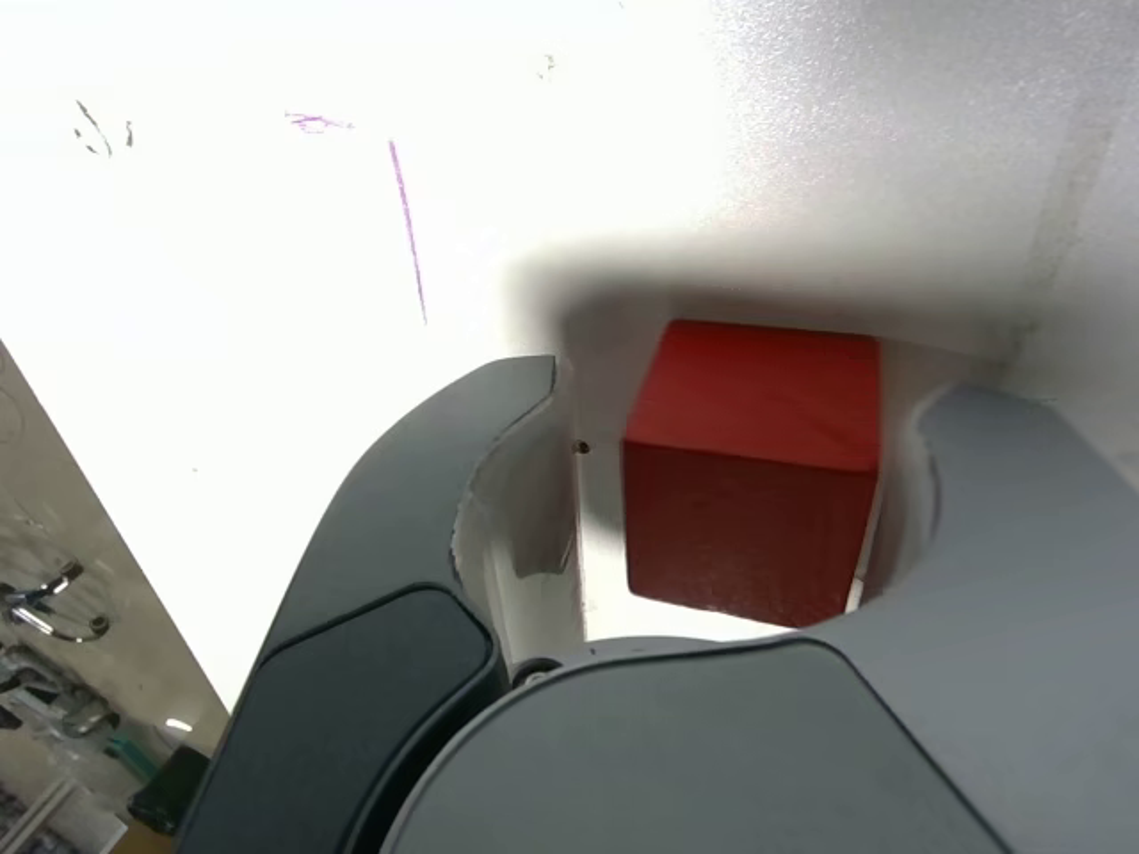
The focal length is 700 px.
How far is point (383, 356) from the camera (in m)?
0.176
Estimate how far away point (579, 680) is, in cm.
6.0
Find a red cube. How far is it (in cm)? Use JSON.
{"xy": [750, 449], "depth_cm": 10.8}
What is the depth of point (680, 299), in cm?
14.0
